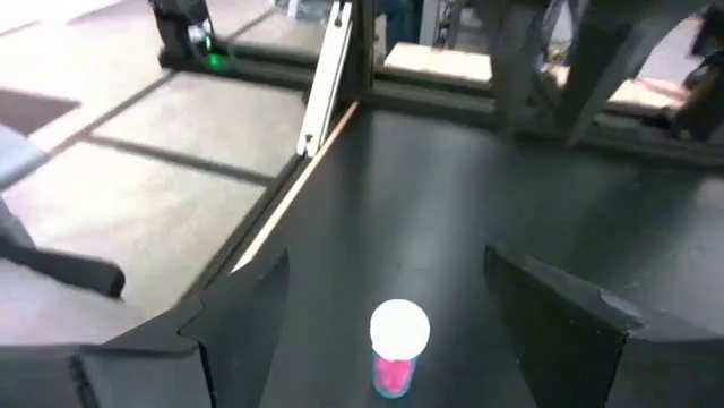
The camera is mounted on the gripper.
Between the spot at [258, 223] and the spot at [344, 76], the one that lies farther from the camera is the spot at [344, 76].
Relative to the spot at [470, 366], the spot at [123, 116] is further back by 42.8 inches.
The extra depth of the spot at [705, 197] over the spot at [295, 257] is 1.8 inches.
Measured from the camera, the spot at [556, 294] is 3.0 inches away.
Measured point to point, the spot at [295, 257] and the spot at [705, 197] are 13.8 inches apart.
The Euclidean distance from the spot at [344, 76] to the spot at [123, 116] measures 48.1 inches.
